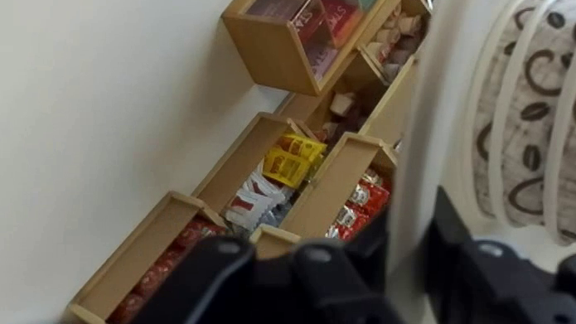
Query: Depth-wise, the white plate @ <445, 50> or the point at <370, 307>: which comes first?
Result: The point at <370, 307>.
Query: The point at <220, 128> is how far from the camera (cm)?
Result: Looks like 71.9 centimetres.
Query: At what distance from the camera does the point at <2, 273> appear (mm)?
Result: Close to 533 millimetres.
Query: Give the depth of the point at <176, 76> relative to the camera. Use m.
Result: About 0.646 metres.
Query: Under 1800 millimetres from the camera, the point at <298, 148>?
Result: yes
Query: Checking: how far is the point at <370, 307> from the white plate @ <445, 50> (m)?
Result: About 0.058 metres apart.
